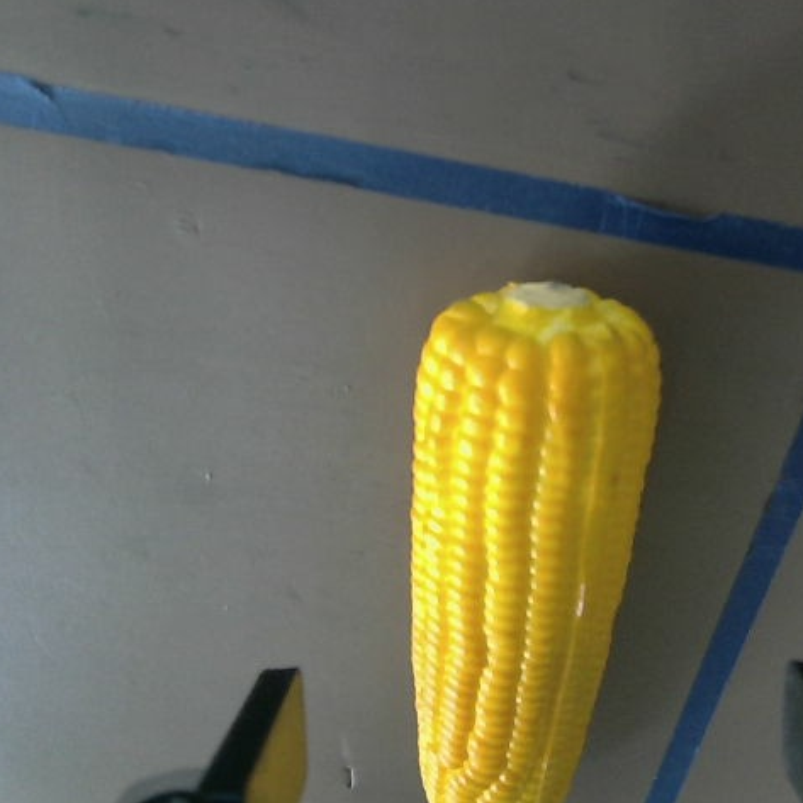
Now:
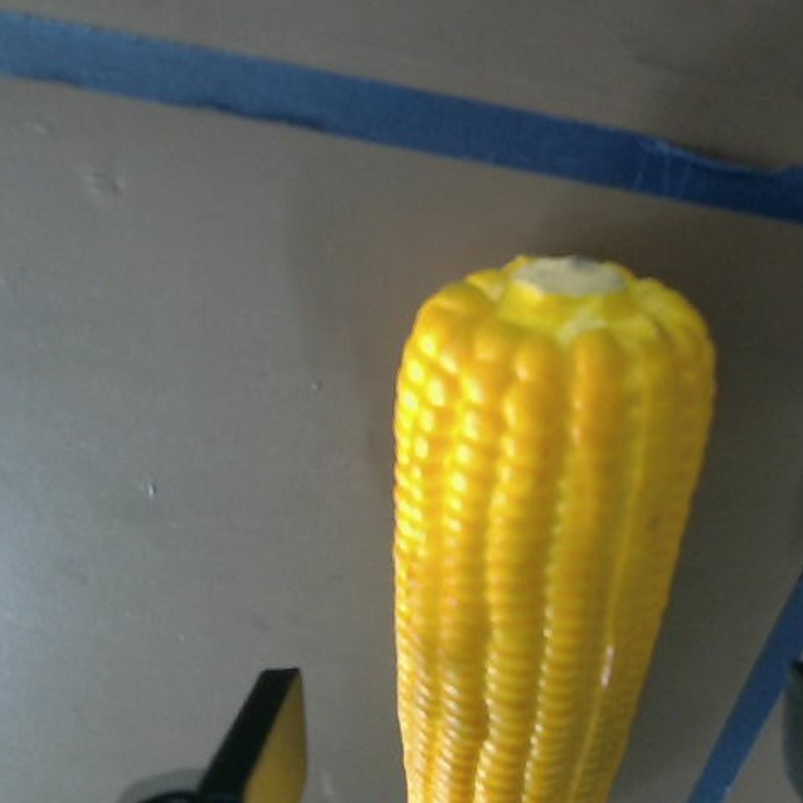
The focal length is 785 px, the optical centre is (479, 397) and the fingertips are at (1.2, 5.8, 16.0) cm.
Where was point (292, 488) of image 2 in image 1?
[325, 474]
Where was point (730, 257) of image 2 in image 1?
[676, 284]
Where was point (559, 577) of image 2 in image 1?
[541, 522]
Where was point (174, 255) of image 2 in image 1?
[238, 283]
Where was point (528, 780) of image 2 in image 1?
[519, 703]
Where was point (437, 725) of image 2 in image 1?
[444, 659]
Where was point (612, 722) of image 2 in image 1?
[586, 656]
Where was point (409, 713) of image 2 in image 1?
[422, 654]
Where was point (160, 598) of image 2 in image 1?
[209, 572]
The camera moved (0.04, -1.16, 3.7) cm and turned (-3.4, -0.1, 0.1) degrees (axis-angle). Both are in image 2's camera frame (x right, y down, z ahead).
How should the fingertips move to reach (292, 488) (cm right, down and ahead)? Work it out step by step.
Match in image 1: (325, 474)
Lens distortion: small
Without the rotation = (325, 474) rotated by (3.4, 0.1, -0.1) degrees = (327, 427)
Shift in y = 427 - 488 = -61 px
Pixels from centre = 427 - 397 = 30 px
Depth = (focal length * move down - pixels from centre * move ahead) / shift = (785 * (-1.16) - 30 * 3.7) / (-61) = (-910.6 - 111) / (-61) = -1021.6 / (-61) = 16.7 cm
Right of the camera = (x - centre x) * depth / focal length = (292 - 479) * 16.7 / 785 = -4.0 cm
Down from the camera = (y - centre y) * depth / focal length = (488 - 397) * 16.7 / 785 = 1.9 cm
Offset = (right, down, depth) - fingertips = (-4.0, 1.9, 16.7) - (1.2, 5.8, 16.0) = (-5.2, -3.9, 0.7) cm
Between the fingers? no
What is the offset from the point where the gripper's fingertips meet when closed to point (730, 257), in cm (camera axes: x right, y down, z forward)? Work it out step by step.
Match in image 1: (676, 284)
Lens distortion: small
Without the rotation = (676, 284) rotated by (3.4, 0.1, -0.1) degrees = (679, 236)
Shift in x = 679 - 730 = -51 px
Pixels from centre = 679 - 479 = 200 px
Depth = (focal length * move right - pixels from centre * move ahead) / shift = (785 * 0.04 - 200 * 3.7) / (-51) = (31.4 - 740) / (-51) = -708.6 / (-51) = 13.9 cm
Right of the camera = (x - centre x) * depth / focal length = (730 - 479) * 13.9 / 785 = 4.4 cm
Down from the camera = (y - centre y) * depth / focal length = (257 - 397) * 13.9 / 785 = -2.5 cm
Offset = (right, down, depth) - fingertips = (4.4, -2.5, 13.9) - (1.2, 5.8, 16.0) = (3.2, -8.3, -2.1) cm
Between the fingers? no
